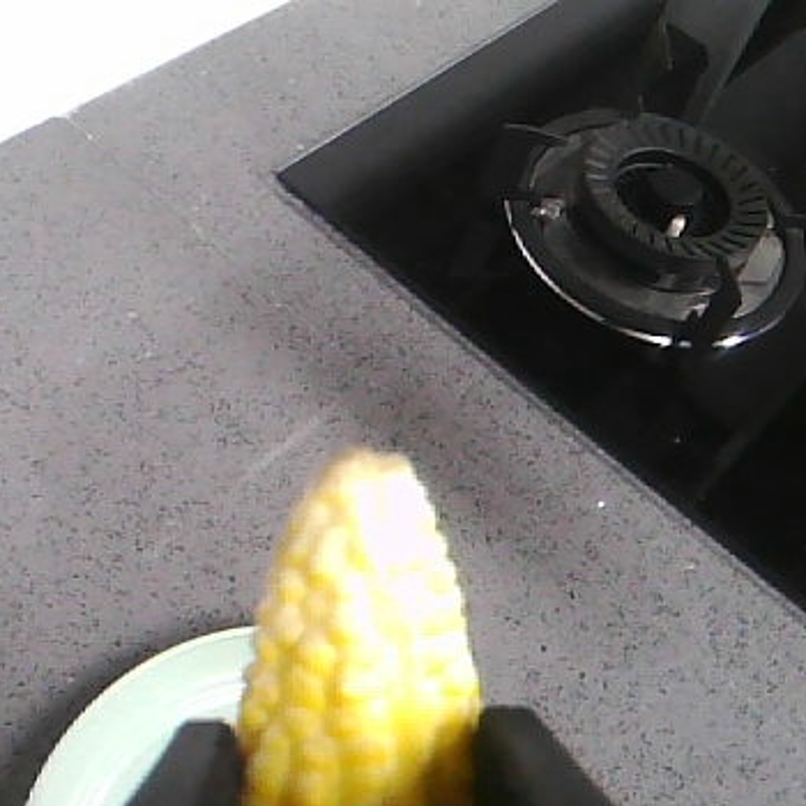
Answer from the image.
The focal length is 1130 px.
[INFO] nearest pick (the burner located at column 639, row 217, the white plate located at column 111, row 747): white plate
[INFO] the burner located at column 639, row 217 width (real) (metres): 0.17
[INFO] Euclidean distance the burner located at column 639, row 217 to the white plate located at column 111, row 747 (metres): 0.40
